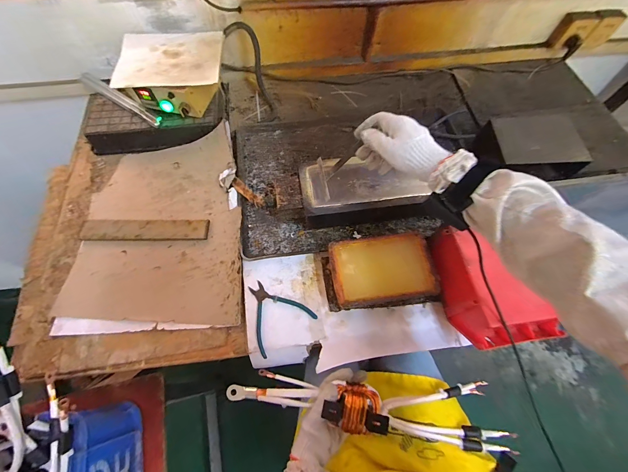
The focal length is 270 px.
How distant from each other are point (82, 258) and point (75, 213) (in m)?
0.131

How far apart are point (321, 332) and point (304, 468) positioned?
21.1cm

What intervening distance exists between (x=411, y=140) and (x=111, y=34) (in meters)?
0.881

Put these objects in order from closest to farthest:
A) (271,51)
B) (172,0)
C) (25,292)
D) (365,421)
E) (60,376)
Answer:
(365,421)
(60,376)
(25,292)
(172,0)
(271,51)

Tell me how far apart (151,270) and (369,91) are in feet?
2.600

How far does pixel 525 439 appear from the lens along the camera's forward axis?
113.2cm

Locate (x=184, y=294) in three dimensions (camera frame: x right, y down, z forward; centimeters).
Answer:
(-29.1, 13.1, 61.4)

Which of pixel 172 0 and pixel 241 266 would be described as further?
pixel 172 0

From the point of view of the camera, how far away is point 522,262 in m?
0.317

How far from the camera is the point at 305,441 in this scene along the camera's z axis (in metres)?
0.446

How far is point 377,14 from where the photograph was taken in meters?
0.770

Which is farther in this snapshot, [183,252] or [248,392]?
[183,252]

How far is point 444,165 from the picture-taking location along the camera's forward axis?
340 mm

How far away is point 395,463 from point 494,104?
0.971 m

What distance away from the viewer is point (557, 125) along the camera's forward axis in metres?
0.693

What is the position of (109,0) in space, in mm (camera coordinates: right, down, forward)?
(-509, -585, 682)

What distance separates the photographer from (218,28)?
755 mm

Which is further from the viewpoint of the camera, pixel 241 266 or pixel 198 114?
pixel 198 114

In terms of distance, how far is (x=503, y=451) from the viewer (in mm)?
475

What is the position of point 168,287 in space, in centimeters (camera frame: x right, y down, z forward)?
(-32.9, 11.6, 61.9)

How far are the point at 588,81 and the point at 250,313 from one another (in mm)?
1642

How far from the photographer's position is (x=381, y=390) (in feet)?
1.820

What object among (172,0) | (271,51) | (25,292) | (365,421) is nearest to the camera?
(365,421)
